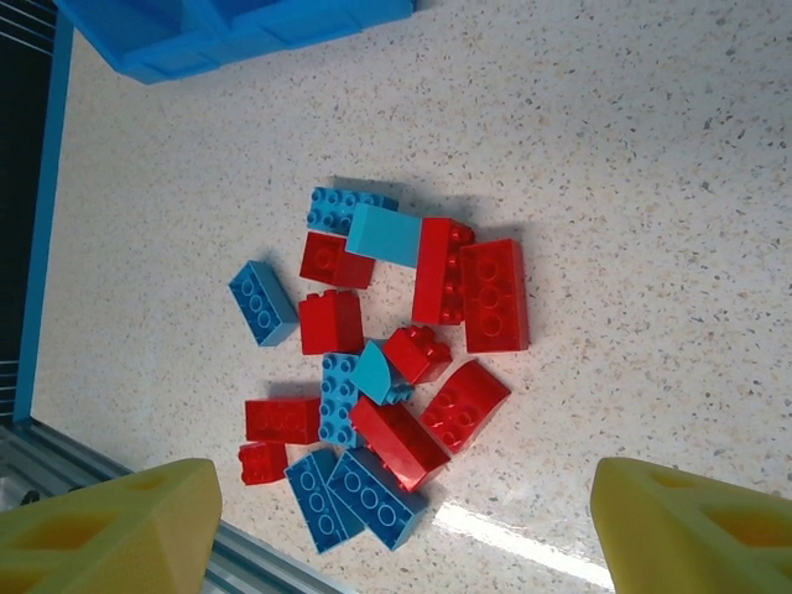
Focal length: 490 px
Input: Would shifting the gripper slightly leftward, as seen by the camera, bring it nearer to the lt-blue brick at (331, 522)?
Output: Yes.
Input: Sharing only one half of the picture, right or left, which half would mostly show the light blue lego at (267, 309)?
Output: Left.
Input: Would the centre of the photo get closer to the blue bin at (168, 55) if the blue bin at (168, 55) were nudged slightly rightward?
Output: Yes.
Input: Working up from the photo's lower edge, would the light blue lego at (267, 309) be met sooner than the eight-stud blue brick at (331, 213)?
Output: Yes.
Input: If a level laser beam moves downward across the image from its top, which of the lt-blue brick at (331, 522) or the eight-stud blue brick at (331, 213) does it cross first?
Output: The eight-stud blue brick.
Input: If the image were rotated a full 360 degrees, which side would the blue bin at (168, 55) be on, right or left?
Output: Left.
